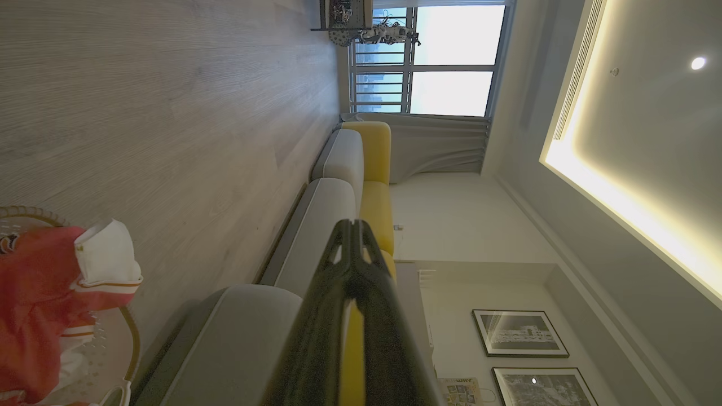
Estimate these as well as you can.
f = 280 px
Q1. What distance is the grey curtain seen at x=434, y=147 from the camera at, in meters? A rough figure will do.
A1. From where the picture was taken, the grey curtain seen at x=434, y=147 is about 3.77 m away.

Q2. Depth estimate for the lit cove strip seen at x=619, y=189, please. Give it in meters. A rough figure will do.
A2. In camera coordinates, the lit cove strip seen at x=619, y=189 has a depth of 2.41 m.

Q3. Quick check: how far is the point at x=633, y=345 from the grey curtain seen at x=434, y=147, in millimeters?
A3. The point at x=633, y=345 and the grey curtain seen at x=434, y=147 sit about 2753 mm from each other.

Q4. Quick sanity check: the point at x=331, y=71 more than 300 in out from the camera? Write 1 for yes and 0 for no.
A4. 0

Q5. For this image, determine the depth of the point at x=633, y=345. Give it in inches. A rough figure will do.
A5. In this image, the depth of the point at x=633, y=345 is roughly 71 in.

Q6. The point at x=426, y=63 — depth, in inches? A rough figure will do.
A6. The point at x=426, y=63 has a depth from the camera of 141 in.

